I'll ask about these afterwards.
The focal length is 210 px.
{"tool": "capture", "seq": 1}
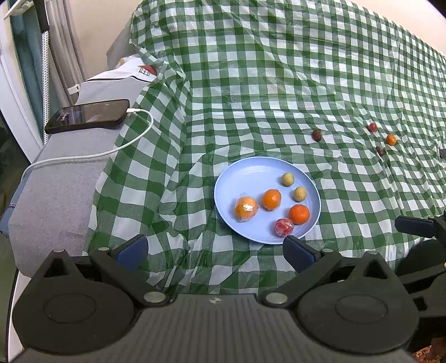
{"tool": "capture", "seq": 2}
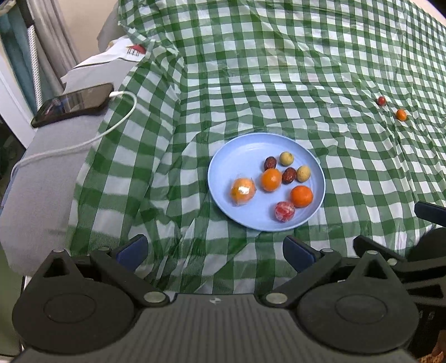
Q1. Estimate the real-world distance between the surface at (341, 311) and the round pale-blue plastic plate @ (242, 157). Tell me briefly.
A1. Best guess: 34.7 centimeters.

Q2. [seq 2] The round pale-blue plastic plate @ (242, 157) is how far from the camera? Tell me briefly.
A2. Around 38.0 centimeters.

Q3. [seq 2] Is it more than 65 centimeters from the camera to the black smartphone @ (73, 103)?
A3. no

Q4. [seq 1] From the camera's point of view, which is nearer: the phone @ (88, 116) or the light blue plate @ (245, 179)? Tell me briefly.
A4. The phone.

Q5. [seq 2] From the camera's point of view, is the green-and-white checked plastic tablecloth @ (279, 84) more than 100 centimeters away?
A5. no

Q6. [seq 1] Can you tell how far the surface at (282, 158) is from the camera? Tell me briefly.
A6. 45.5 centimeters from the camera.

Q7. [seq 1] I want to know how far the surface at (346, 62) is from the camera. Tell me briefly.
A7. Estimated at 56.0 centimeters.

